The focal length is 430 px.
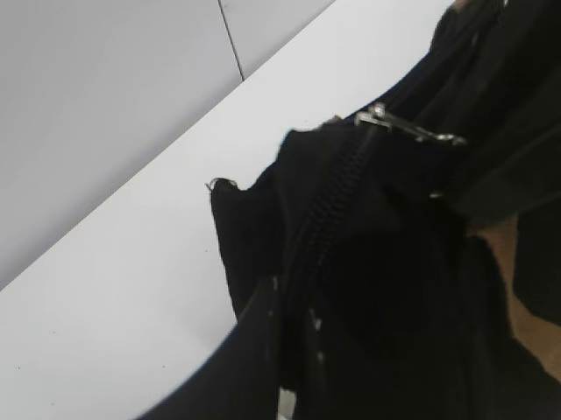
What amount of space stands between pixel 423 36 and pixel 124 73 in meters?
0.36

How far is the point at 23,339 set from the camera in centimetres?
34.4

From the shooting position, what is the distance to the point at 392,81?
1.610ft

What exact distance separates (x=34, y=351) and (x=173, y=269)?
0.388 feet

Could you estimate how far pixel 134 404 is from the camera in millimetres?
294

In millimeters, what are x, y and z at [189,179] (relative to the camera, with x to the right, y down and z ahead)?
(-92, -16, 437)

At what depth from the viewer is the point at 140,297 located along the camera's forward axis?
0.35 metres

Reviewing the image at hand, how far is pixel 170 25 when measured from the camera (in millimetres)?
423

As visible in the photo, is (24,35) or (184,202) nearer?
(24,35)

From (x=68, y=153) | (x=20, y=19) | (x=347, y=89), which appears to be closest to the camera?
(x=20, y=19)

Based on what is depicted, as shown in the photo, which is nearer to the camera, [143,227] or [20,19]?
[20,19]

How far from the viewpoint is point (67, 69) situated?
359 mm

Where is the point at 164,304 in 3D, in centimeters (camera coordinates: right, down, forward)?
(-9.2, 8.6, 34.4)

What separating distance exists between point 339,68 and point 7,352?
44.1 centimetres

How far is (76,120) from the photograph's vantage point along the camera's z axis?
0.38 m

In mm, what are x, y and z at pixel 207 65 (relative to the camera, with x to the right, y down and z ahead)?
(-82, -146, 482)

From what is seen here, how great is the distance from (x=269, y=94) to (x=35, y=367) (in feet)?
1.18

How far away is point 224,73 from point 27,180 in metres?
0.24

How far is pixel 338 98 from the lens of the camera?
489 millimetres

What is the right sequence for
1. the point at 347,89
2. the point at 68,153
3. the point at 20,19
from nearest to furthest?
the point at 20,19 → the point at 68,153 → the point at 347,89

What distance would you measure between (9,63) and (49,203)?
0.419 feet

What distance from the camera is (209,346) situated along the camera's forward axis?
12.32 inches
